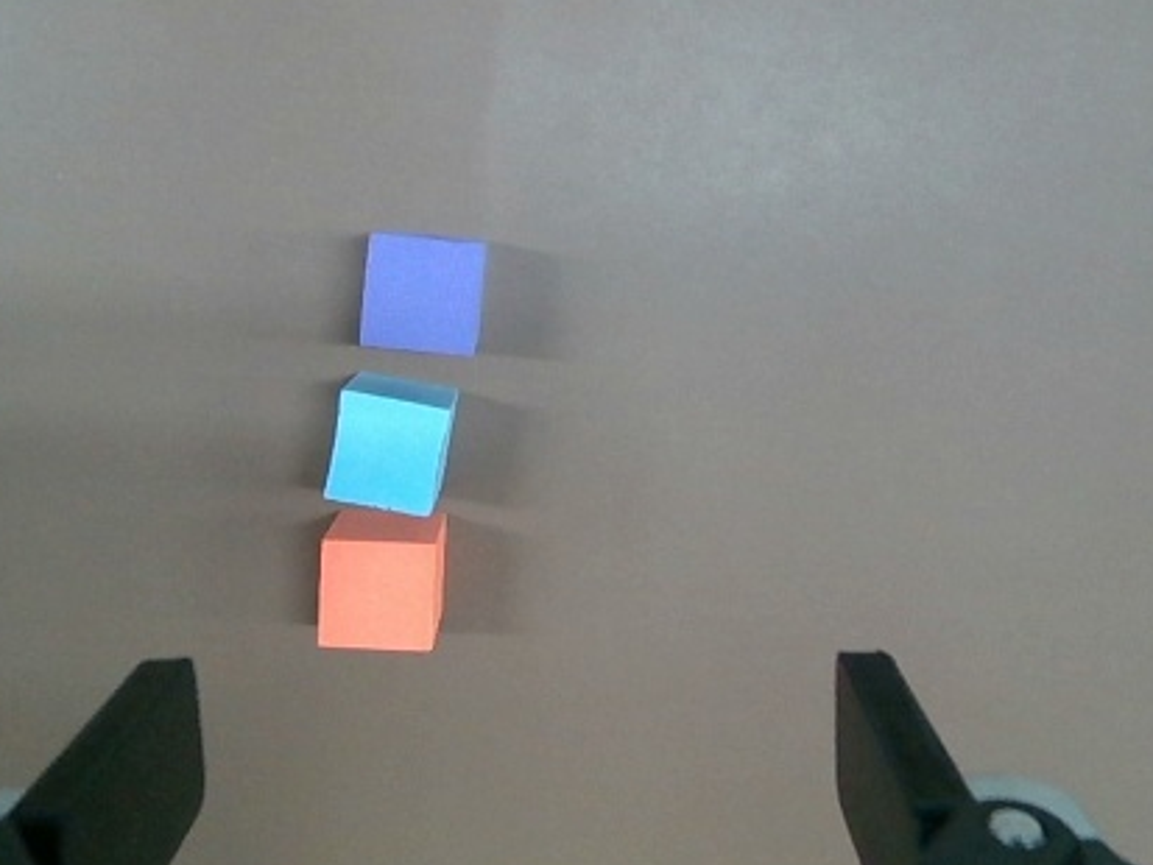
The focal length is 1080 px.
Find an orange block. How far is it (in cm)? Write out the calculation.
Location: (381, 584)
Opposite edges: (322, 577), (442, 583)
Span in the image = √((442 - 322)² + (583 - 577)²) = 120 px
Actual span ≈ 6.5 cm
Depth = focal length · actual span / span in the image = 1080 · 6.5 / 120 = 58.5 cm
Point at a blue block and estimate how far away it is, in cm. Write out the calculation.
Location: (395, 422)
Opposite edges: (336, 433), (446, 454)
Span in the image = √((446 - 336)² + (454 - 433)²) = 112 px
Actual span ≈ 6.0 cm
Depth = focal length · actual span / span in the image = 1080 · 6.0 / 112 = 57.9 cm
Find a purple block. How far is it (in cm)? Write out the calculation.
Location: (425, 277)
Opposite edges: (364, 287), (481, 299)
Span in the image = √((481 - 364)² + (299 - 287)²) = 118 px
Actual span ≈ 6.2 cm
Depth = focal length · actual span / span in the image = 1080 · 6.2 / 118 = 56.7 cm
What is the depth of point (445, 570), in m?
0.65
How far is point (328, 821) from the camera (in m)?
0.66
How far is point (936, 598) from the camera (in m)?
0.66
